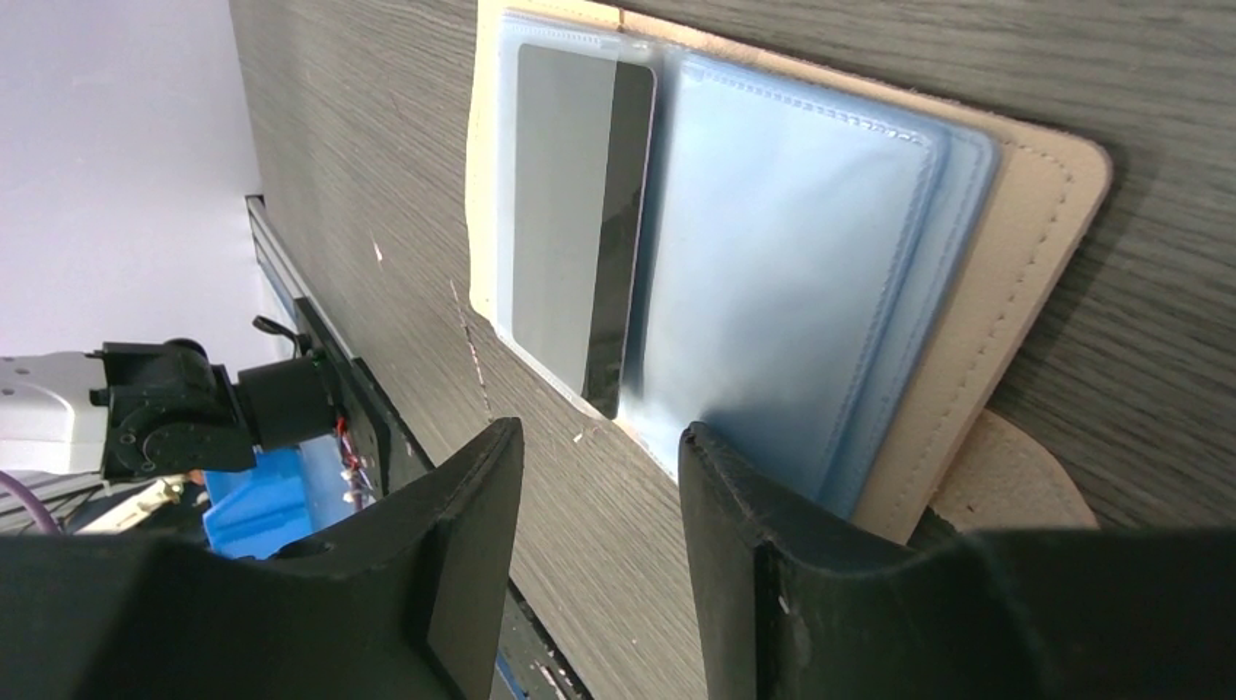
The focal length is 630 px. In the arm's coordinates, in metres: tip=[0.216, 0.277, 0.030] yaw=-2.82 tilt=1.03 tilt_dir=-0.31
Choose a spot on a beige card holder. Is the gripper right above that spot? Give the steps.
Beige card holder: at (1053, 178)
Where the gripper would land: (642, 419)
Offset right in the image ≈ 0.077 m
Offset up in the image ≈ 0.062 m
Image right, in the arm's axes = (cos(yaw), sin(yaw)) = (cos(-2.82), sin(-2.82)) = (-0.949, -0.316)
Image up, in the arm's axes = (-sin(yaw), cos(yaw)) = (0.316, -0.949)
Move = offset right * image right + offset up * image up = 0.077 * (-0.949, -0.316) + 0.062 * (0.316, -0.949) = (-0.053, -0.083) m
New position = tip + move = (0.216, 0.277) + (-0.053, -0.083) = (0.163, 0.194) m
Distance to move = sqrt((-0.053)^2 + (-0.083)^2) = 0.098 m
Lined up (within 0.02 m)? 0.098 >= 0.02, so no
